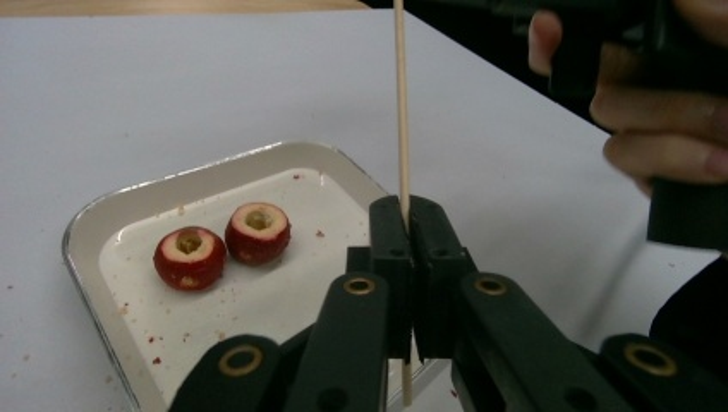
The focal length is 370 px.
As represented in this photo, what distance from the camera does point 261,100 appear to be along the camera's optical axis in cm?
29.7

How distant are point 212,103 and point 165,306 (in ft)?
0.554

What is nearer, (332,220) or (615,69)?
(615,69)

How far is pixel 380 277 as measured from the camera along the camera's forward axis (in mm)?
73

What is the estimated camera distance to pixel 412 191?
261mm

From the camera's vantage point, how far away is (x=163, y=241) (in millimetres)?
162

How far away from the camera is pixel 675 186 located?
127 millimetres

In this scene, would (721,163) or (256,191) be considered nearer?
(721,163)

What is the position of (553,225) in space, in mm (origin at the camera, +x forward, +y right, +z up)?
(272, 141, -15)

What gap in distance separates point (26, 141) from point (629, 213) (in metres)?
0.427

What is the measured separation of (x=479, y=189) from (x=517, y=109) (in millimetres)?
176

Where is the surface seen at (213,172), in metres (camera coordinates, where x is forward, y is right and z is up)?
(0.206, -0.082, 0.018)

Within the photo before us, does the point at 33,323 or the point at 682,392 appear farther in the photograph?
the point at 33,323

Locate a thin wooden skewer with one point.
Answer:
[402, 103]

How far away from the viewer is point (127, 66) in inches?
11.22

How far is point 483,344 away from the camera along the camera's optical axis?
6.0 cm

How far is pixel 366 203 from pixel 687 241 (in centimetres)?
15.0

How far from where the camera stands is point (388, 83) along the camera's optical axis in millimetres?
376
